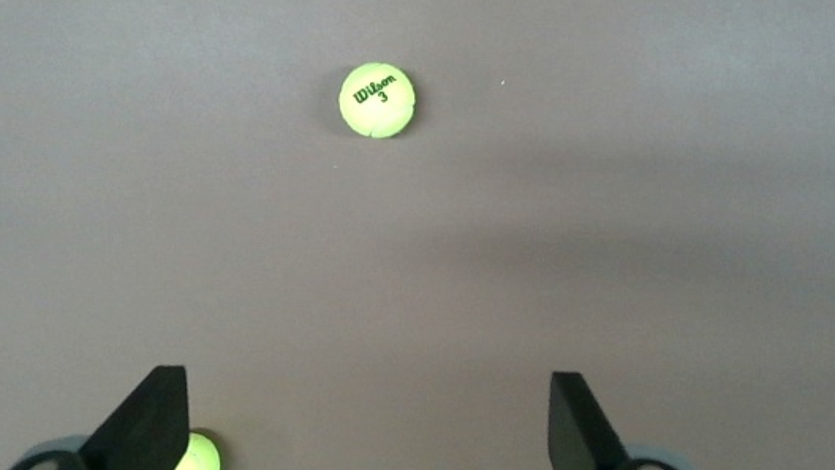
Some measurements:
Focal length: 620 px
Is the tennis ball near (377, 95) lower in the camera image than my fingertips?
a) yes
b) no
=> b) no
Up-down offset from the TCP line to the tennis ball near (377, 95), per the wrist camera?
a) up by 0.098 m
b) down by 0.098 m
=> a) up by 0.098 m
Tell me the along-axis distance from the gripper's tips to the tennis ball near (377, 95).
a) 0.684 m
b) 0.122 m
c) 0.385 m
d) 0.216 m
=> c) 0.385 m
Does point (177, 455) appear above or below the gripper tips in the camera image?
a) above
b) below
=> b) below
